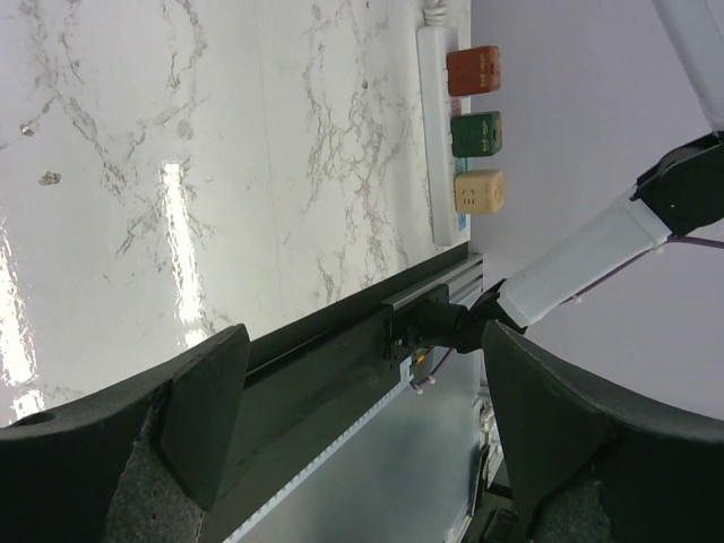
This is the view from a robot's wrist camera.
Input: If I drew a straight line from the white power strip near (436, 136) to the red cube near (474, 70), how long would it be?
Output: 9.6 cm
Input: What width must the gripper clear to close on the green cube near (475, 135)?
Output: 6.9 cm
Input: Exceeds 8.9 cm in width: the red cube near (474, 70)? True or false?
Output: false
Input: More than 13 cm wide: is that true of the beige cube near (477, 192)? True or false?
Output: false
